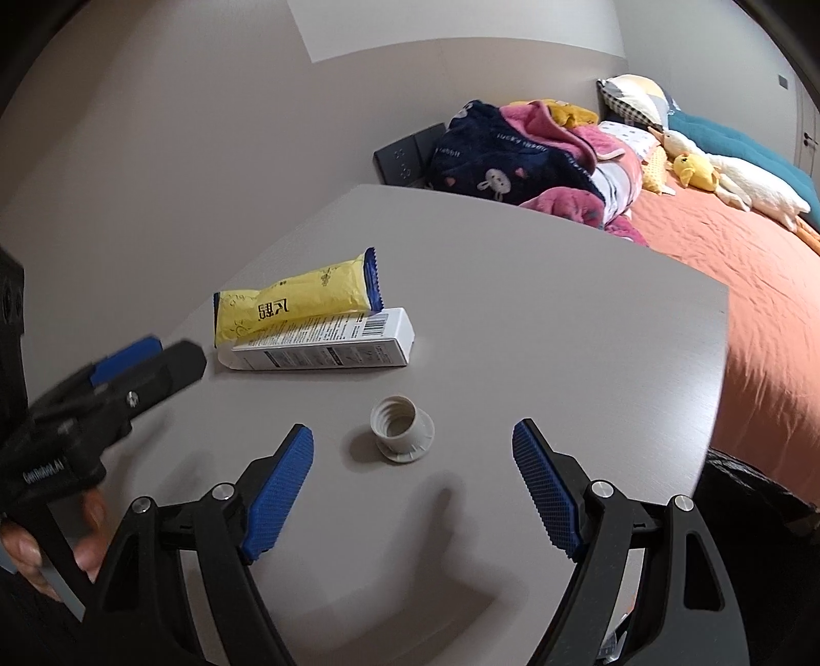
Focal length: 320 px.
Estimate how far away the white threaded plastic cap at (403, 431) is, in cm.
16.9
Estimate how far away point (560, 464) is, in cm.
8.4
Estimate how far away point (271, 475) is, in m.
0.08
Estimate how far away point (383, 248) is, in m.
0.29
